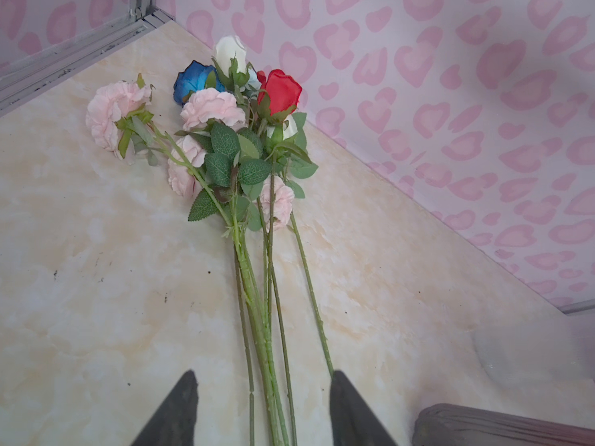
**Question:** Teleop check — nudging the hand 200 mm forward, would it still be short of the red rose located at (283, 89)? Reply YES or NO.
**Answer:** YES

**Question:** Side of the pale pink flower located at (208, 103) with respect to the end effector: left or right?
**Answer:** Left

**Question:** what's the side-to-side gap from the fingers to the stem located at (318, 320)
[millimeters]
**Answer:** Right: 73 mm

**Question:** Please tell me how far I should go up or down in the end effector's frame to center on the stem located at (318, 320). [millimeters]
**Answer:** Down: 151 mm

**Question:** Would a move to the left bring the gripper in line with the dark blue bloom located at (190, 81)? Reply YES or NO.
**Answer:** YES

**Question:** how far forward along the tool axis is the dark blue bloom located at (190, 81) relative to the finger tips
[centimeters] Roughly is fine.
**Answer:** 35 cm

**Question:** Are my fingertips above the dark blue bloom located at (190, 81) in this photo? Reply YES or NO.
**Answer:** NO

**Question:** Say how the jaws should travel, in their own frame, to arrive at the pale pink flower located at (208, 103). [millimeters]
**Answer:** Left: 53 mm, up: 74 mm, forward: 256 mm

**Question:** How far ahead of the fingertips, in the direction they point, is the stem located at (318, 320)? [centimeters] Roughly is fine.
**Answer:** 19 cm

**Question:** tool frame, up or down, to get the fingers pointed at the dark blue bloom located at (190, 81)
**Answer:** Up

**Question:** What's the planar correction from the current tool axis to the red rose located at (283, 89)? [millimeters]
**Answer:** Right: 32 mm, up: 86 mm

